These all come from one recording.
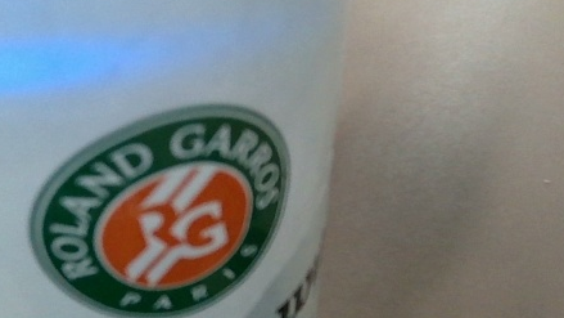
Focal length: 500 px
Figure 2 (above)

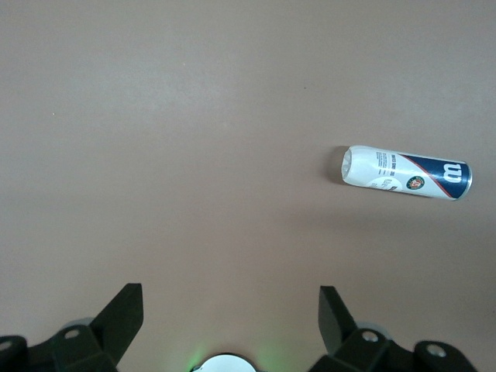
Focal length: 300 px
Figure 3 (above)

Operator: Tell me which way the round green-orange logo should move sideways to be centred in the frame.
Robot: left
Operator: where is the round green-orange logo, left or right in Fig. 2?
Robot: left
